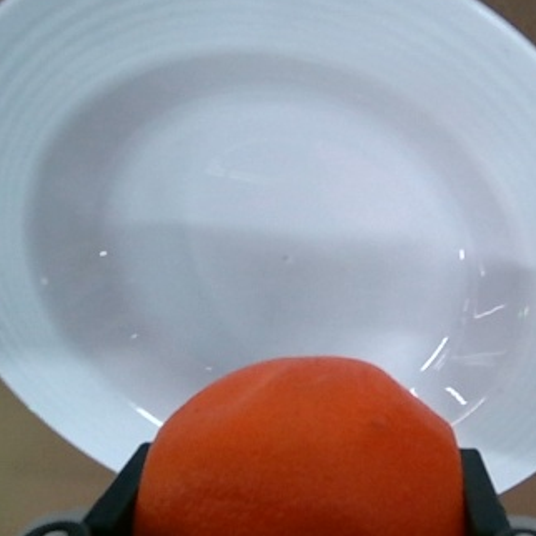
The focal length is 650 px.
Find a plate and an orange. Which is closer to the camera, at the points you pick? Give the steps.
Plate: at (223, 145), depth ~ 19.5 cm
Orange: at (298, 518), depth ~ 11.4 cm
Depths: 11.4 < 19.5
Closer: orange
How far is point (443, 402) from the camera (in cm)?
23.0
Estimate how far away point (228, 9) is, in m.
0.160
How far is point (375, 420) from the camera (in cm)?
12.8
